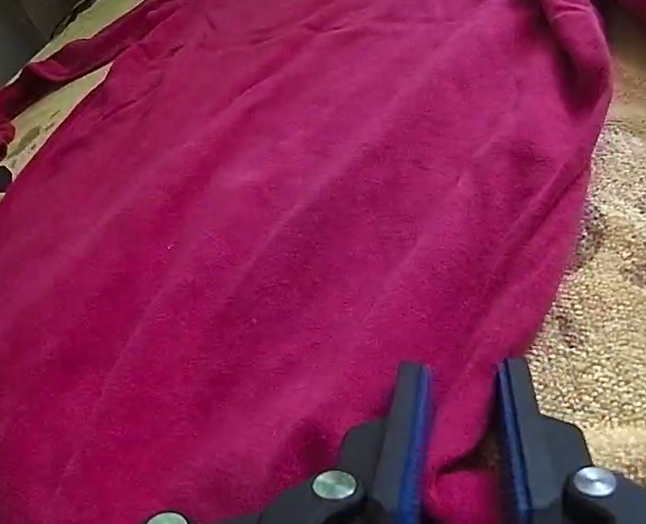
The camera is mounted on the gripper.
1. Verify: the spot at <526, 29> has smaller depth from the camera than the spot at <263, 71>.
yep
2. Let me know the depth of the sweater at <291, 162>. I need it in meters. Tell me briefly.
I'd say 0.204 meters.
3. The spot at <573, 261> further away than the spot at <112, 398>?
nope
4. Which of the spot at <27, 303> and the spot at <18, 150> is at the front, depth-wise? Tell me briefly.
The spot at <27, 303>, it seems.
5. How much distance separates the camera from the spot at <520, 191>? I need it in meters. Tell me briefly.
It's roughly 0.150 meters from the lens.
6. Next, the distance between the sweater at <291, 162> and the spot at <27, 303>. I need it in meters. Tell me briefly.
roughly 0.129 meters
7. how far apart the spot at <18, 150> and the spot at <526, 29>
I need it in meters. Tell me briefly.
My estimate is 0.406 meters.
